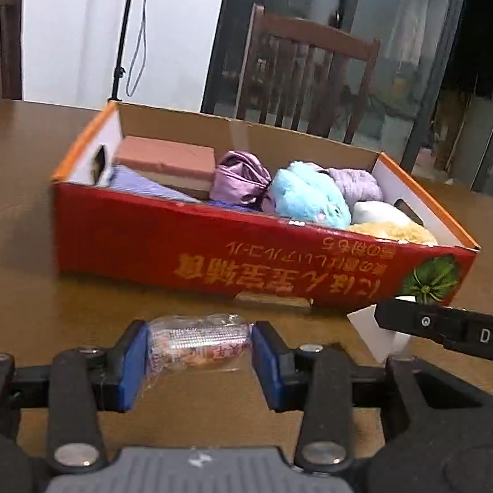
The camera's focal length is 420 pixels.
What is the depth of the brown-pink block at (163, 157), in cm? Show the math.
Real span ~ 10.2 cm
Endpoints: (117, 150), (215, 165)
Span in pixels = sqrt((215 - 117)**2 + (165 - 150)**2) = 99 px
Depth = focal length * real span / span in pixels = 420 * 10.2 / 99 = 43.3 cm
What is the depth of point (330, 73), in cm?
125.6
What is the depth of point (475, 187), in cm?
221.8
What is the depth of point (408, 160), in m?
2.117
